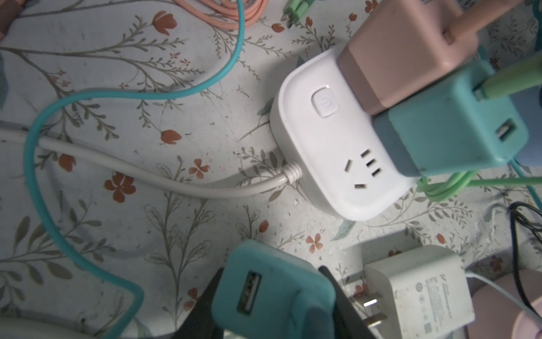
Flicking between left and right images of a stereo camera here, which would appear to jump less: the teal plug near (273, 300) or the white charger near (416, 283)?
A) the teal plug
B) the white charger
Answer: B
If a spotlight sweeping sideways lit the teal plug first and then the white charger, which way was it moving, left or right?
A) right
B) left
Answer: A
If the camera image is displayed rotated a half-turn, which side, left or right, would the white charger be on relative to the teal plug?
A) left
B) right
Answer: A
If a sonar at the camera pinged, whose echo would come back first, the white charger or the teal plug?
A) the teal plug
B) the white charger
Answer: A
